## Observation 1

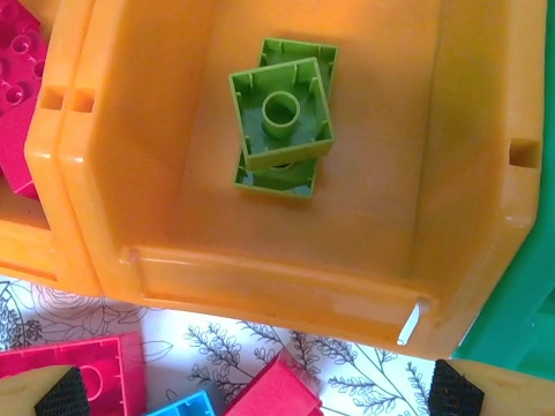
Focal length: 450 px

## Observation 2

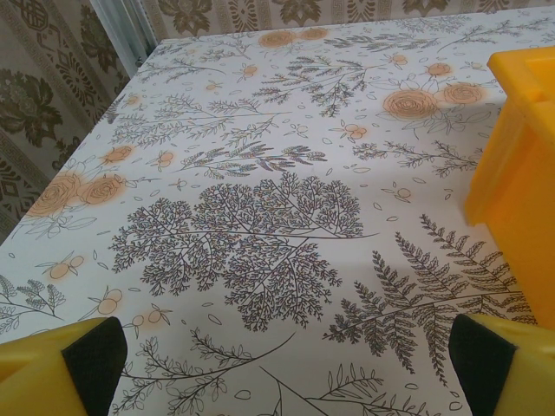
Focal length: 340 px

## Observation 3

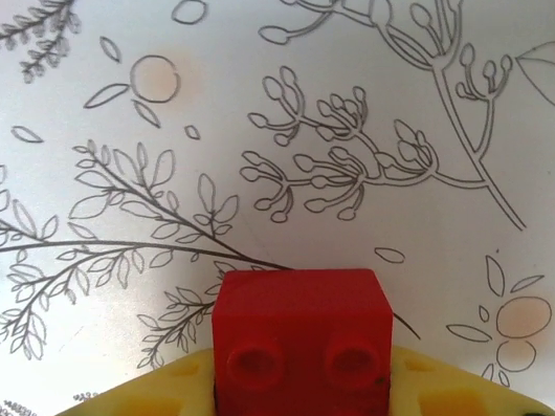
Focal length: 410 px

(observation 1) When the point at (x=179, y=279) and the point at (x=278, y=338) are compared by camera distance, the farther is the point at (x=278, y=338).
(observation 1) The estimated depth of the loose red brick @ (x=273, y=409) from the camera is 0.148 metres.
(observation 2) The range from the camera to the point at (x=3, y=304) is 0.196 metres.
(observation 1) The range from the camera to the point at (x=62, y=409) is 0.082 metres.
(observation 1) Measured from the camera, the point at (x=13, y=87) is 0.180 metres away.
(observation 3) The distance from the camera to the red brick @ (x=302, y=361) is 0.072 metres.
